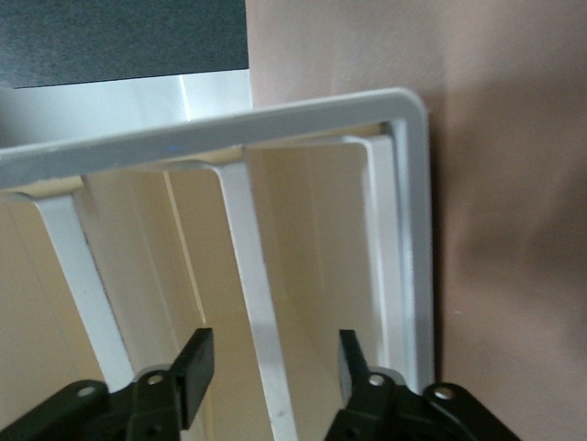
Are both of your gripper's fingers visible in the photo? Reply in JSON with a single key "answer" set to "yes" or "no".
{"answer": "yes"}

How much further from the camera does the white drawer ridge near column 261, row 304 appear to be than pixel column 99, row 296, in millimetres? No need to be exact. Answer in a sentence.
My estimate is 22 mm.

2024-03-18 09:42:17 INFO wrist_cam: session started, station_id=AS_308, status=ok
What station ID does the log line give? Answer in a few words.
AS_308

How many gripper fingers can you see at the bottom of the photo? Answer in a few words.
Two gripper fingers.

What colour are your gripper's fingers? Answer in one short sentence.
Your gripper's fingers are black.

